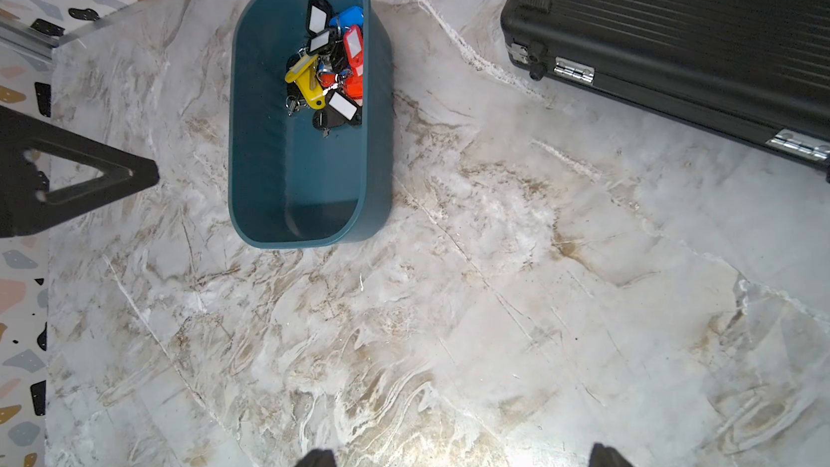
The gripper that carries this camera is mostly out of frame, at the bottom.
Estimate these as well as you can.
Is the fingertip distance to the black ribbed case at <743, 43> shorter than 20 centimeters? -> no
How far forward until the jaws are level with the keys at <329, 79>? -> 35.6 centimeters
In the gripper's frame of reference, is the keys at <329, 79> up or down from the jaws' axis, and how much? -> 10.1 centimeters up
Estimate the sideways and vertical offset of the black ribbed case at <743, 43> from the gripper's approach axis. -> 17.4 centimeters right and 11.5 centimeters up
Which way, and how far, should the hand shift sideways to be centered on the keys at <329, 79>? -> 15.1 centimeters left
